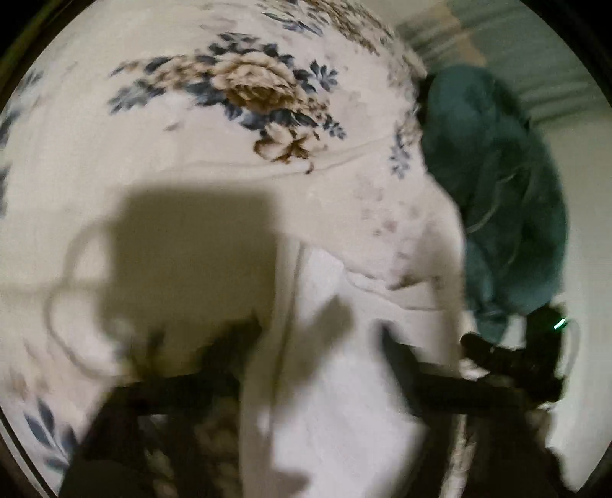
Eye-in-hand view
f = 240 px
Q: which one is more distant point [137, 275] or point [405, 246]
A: I think point [405, 246].
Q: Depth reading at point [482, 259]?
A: That's 40.5cm.
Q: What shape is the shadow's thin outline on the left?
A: It is a curved loop, like a mug handle.
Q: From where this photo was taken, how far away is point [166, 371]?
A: Its depth is about 10.6cm.
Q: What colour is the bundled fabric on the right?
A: It is dark teal green.
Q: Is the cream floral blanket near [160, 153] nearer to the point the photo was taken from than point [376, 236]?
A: Yes.
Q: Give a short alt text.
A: Gripper over white cloth on floral fabric
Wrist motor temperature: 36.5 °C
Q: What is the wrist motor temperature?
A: 36.5 °C
